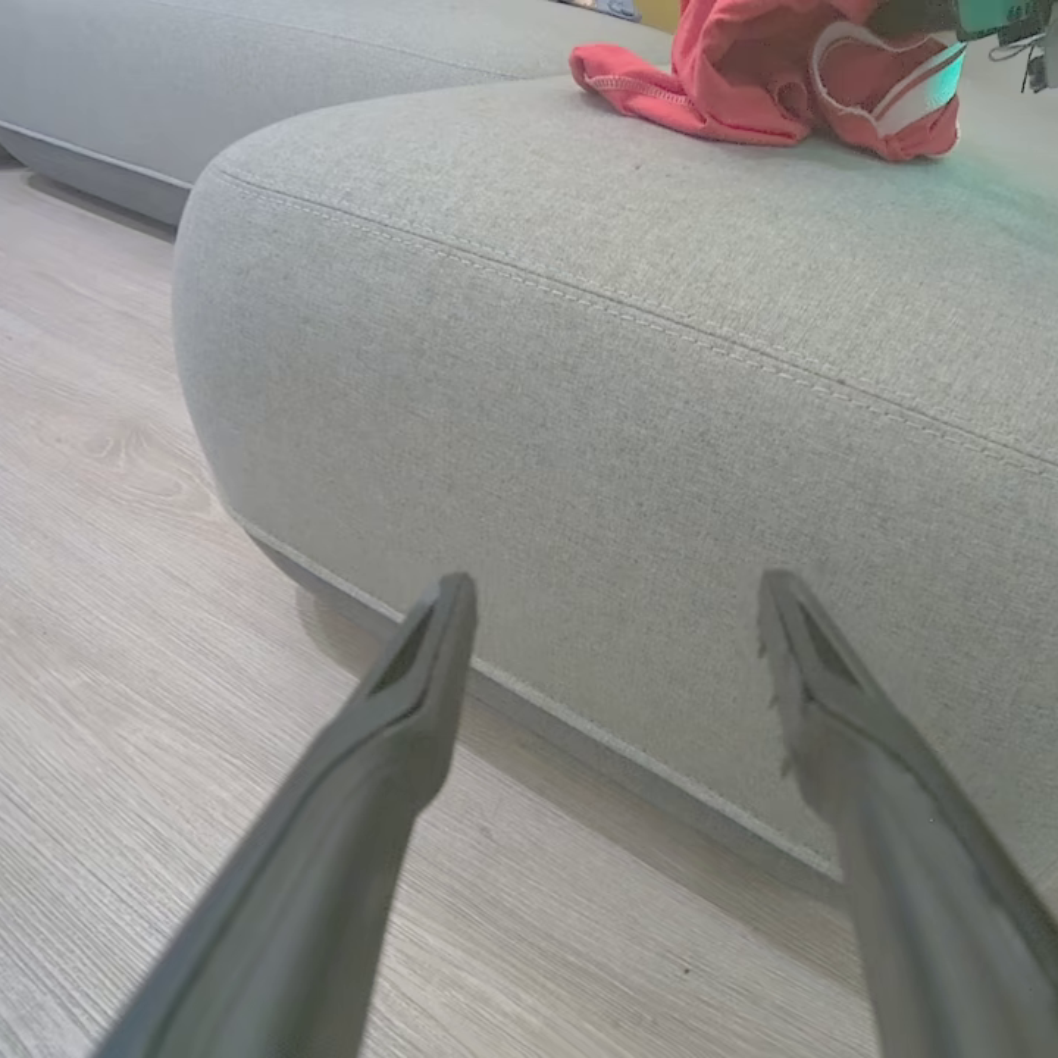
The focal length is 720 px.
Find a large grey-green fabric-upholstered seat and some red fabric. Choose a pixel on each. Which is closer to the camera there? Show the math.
Large grey-green fabric-upholstered seat: pixel (613, 362), depth ≈ 27.8 cm
Red fabric: pixel (731, 97), depth ≈ 36.0 cm
Depths: 27.8 < 36.0
Closer to the camera: large grey-green fabric-upholstered seat
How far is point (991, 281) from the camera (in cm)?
28.7
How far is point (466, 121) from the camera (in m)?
0.37
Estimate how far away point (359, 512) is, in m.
0.38
